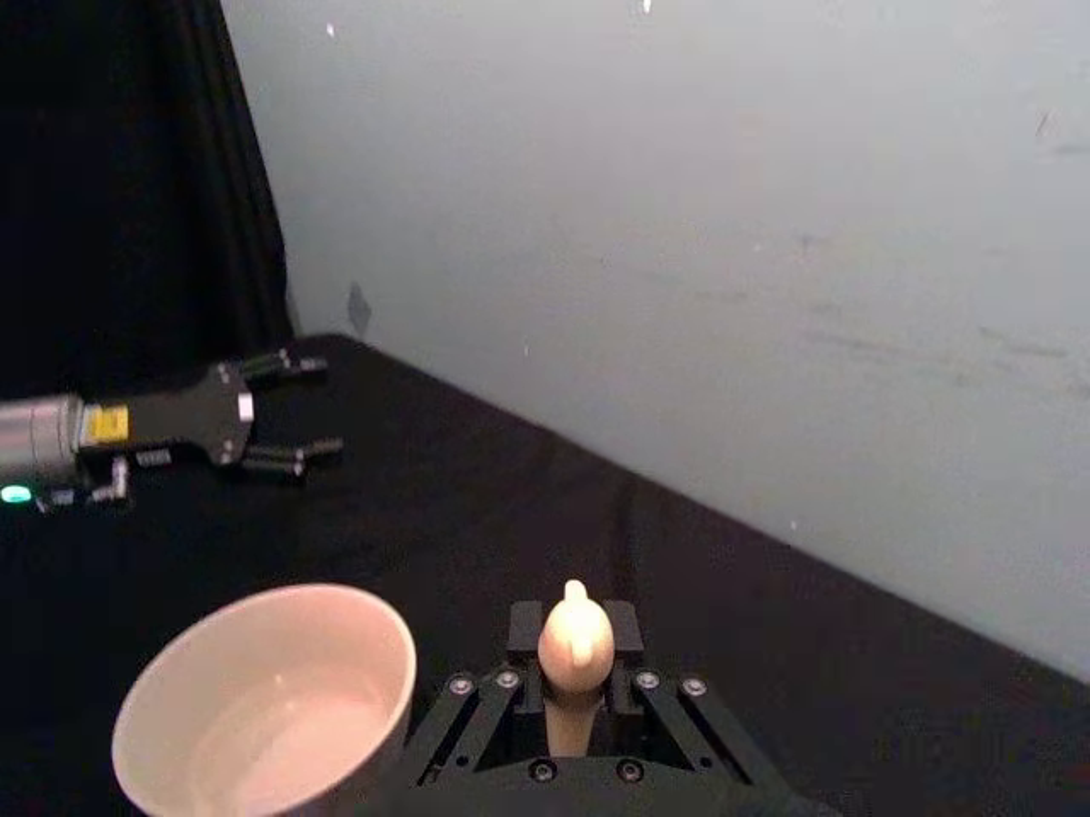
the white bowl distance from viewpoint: 365 mm
